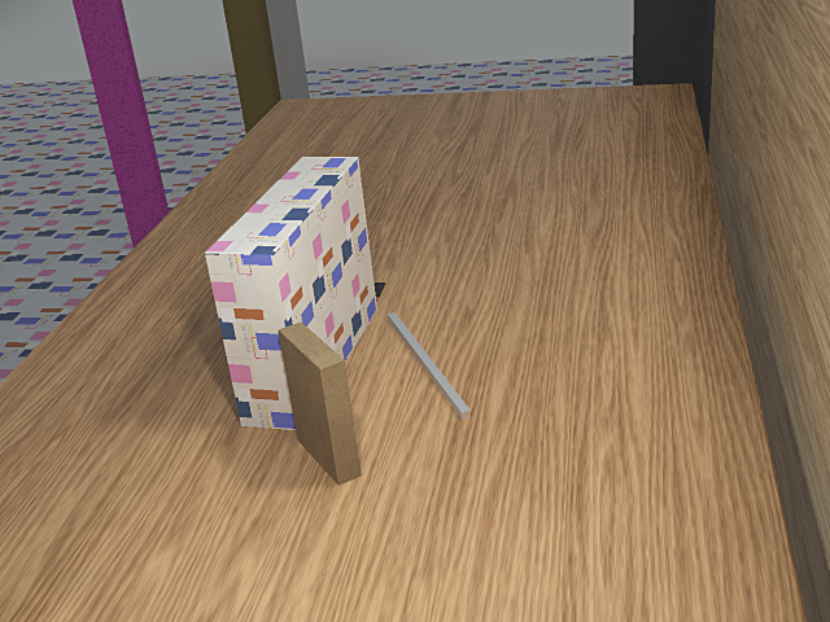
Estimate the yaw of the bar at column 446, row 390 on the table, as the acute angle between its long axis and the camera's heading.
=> About 17 degrees.
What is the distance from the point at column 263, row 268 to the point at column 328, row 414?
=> About 5.9 inches.
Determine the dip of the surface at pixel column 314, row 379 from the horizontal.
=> About 90 degrees.
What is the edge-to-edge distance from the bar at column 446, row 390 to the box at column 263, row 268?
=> About 0.8 inches.
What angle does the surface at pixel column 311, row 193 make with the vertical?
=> About 90 degrees.
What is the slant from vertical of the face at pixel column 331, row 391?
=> About 1 degree.
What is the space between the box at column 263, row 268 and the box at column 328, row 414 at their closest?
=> About 0.4 inches.
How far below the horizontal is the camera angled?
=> About 28 degrees.
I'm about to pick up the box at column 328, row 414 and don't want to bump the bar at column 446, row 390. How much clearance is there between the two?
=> About 4.9 inches.
